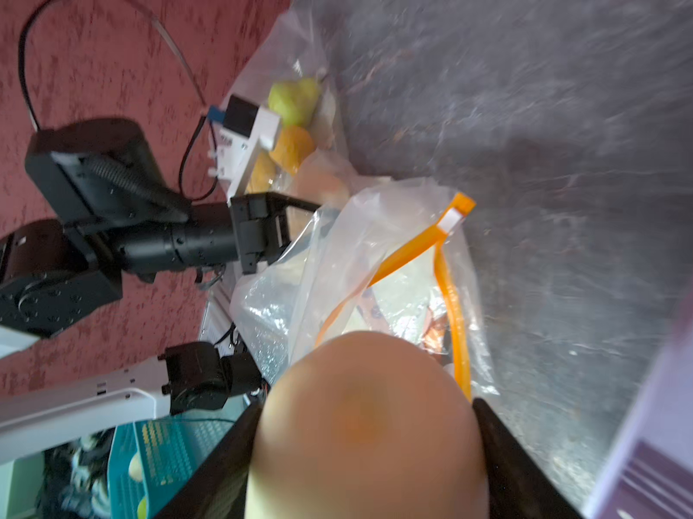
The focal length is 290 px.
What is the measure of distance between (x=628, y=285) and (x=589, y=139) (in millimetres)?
109

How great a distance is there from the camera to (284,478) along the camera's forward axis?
0.070 metres

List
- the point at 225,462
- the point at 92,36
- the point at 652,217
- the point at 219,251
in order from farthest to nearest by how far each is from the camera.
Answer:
1. the point at 92,36
2. the point at 219,251
3. the point at 652,217
4. the point at 225,462

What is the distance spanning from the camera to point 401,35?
371mm

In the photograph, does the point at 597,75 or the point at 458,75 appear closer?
the point at 597,75

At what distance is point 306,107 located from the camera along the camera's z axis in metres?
0.466

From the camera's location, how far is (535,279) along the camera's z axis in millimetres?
235

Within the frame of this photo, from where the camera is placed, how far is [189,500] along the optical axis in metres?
0.064

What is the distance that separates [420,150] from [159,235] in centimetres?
27.9

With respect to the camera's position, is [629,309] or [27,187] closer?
[629,309]

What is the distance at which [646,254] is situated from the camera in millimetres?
186

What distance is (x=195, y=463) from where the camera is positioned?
2.127 feet

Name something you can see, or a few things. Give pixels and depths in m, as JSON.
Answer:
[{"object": "fruit", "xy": [367, 426], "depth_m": 0.071}]

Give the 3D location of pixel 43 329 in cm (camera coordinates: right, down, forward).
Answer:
(-25.8, 5.6, 27.1)

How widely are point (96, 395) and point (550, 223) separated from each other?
0.522 metres

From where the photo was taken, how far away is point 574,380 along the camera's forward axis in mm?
209

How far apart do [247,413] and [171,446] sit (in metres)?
0.745

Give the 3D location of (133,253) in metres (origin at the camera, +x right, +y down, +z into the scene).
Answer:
(-0.189, -0.005, 0.276)
